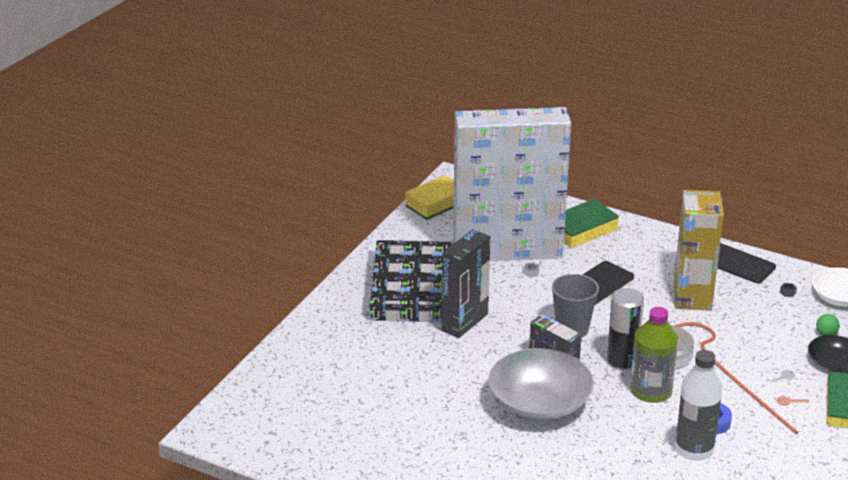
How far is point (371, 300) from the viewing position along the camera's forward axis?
9.697 feet

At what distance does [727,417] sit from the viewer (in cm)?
272.9

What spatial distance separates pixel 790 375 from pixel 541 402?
42.1cm

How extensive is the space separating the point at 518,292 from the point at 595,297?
194 millimetres

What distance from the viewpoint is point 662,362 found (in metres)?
2.744

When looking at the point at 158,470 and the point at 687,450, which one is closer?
the point at 687,450

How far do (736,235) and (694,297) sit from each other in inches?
54.47

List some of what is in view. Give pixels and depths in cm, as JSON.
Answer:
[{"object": "bowl", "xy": [830, 352], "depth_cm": 289.6}, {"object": "phone", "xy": [744, 264], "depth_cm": 310.6}]

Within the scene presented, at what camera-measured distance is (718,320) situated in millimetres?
2977

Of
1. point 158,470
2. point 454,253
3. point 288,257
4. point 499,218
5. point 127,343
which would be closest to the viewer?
point 454,253

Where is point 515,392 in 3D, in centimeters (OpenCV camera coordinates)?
(14.8, 24.7, 280.2)

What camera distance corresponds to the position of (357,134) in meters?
4.741

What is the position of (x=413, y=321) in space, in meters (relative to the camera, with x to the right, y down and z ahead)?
(-0.018, 0.140, 2.969)

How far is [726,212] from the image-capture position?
4419 millimetres

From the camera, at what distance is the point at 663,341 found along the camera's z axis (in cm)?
272.9

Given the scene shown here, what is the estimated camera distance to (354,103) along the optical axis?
4.886m

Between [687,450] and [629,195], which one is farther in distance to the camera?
[629,195]

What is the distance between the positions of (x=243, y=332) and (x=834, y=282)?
1475mm
